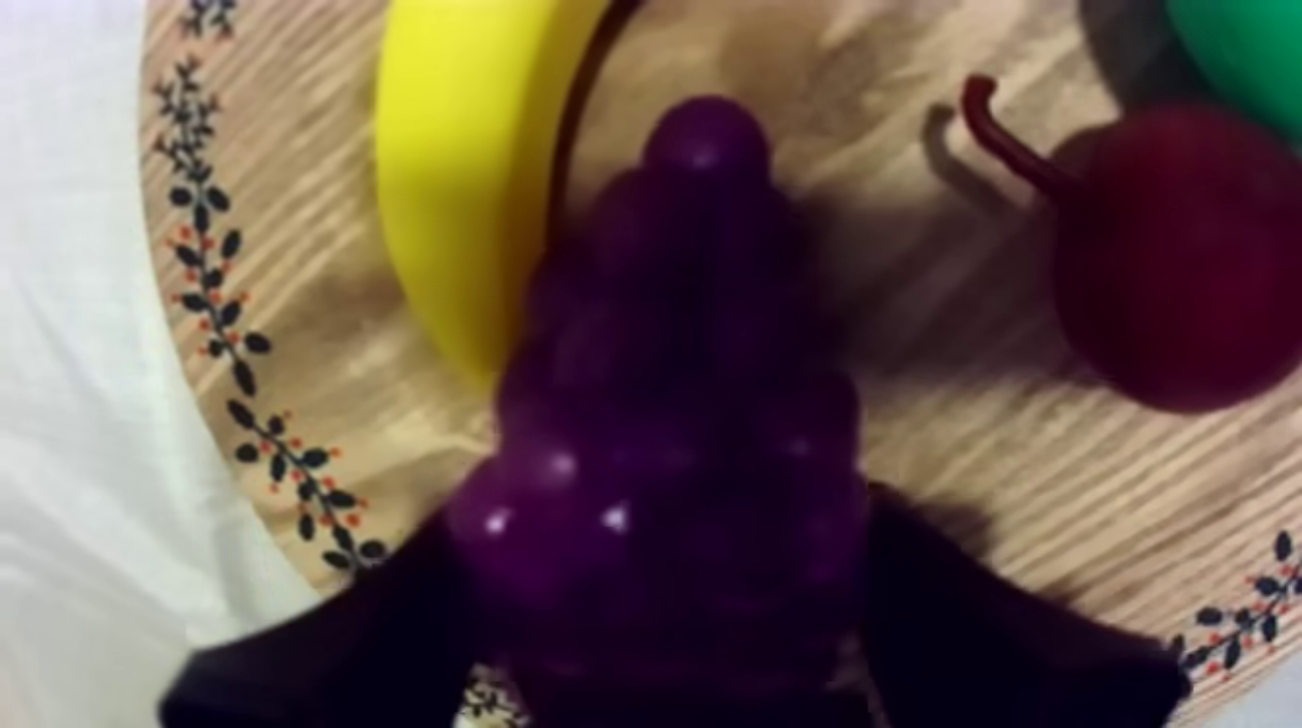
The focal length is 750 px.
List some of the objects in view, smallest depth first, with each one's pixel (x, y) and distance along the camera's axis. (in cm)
yellow banana: [473, 93]; 10.4 cm
round wooden plate: [303, 357]; 16.2 cm

